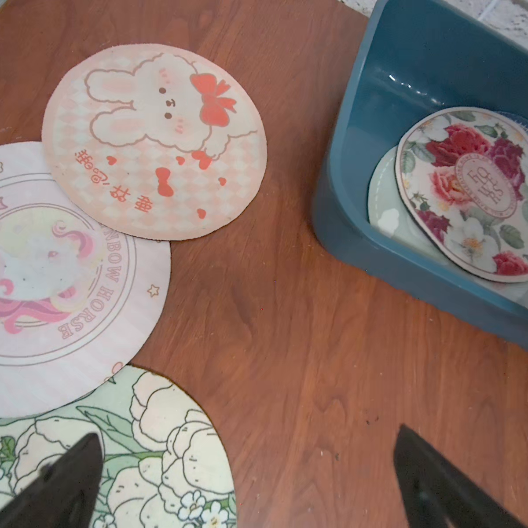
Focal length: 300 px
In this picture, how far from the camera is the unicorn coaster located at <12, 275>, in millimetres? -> 194 mm or so.
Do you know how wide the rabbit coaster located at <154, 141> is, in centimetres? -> It measures about 17.6 cm.
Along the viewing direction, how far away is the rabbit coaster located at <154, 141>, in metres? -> It's about 0.242 m away.
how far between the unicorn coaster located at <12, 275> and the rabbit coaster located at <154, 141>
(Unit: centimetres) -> roughly 13.7 cm
